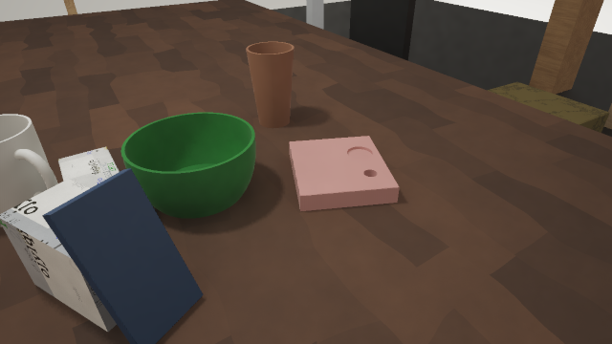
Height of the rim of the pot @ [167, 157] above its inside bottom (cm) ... 6
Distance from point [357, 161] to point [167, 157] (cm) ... 22
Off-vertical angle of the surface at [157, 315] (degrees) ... 23
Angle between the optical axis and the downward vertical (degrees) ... 57
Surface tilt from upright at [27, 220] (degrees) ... 90
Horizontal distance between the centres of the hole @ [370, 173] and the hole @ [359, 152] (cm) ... 5
